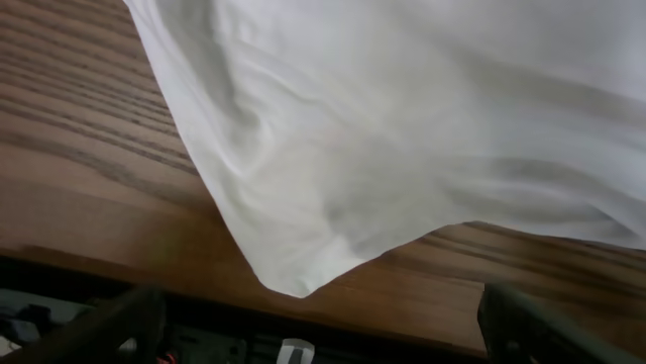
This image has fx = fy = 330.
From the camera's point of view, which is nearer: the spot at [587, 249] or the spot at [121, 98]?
The spot at [121, 98]
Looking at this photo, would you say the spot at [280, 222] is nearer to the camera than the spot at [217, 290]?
Yes
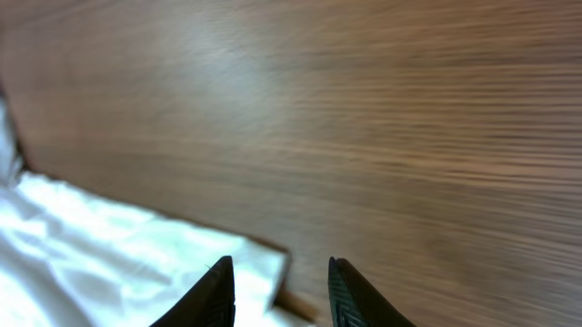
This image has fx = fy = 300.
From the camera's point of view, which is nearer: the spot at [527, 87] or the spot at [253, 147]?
The spot at [527, 87]
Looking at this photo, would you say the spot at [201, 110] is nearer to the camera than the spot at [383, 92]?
No
